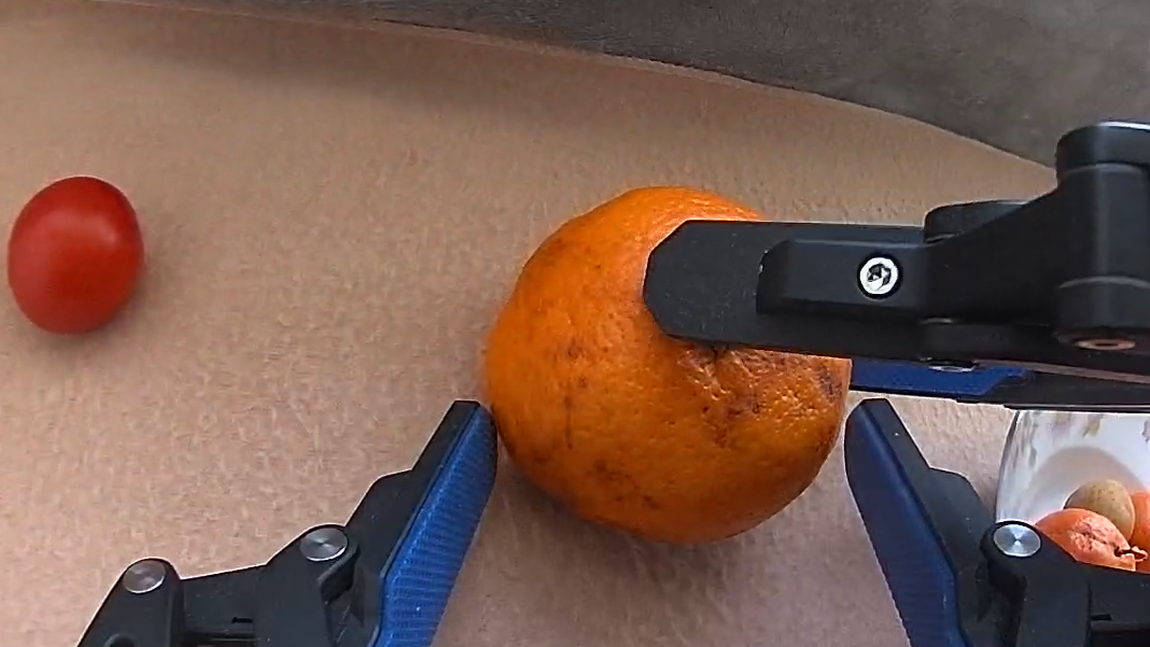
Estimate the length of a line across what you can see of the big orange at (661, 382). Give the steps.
Real span ~ 6.6 cm
Opposite edges: (564, 224), (751, 527)
Span in pixels = sqrt((751 - 564)**2 + (527 - 224)**2) = 356 px
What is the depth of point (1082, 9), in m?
0.236
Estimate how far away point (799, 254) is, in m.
0.086
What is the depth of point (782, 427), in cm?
10.9
